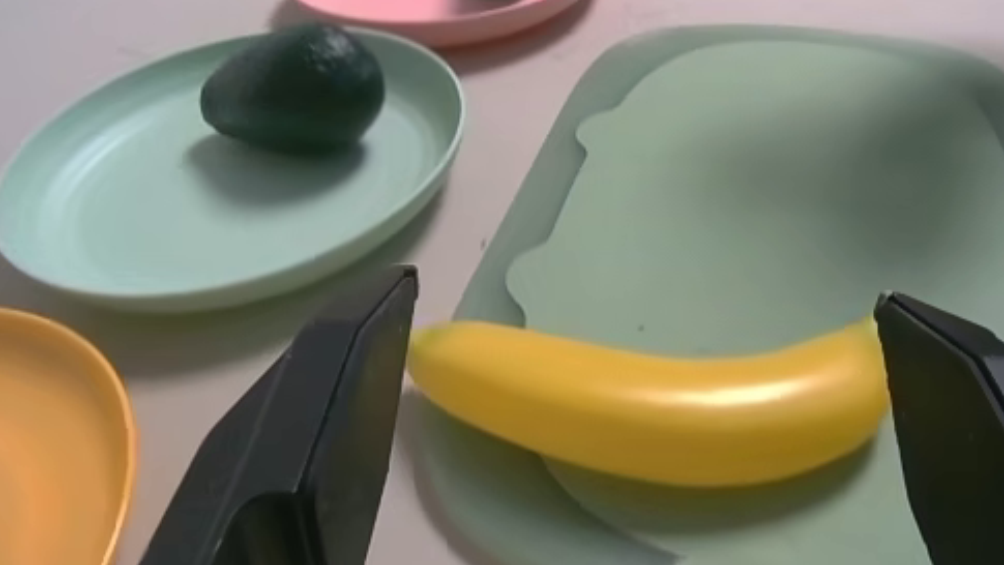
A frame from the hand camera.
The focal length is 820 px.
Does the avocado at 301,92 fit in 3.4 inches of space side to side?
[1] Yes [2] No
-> 1
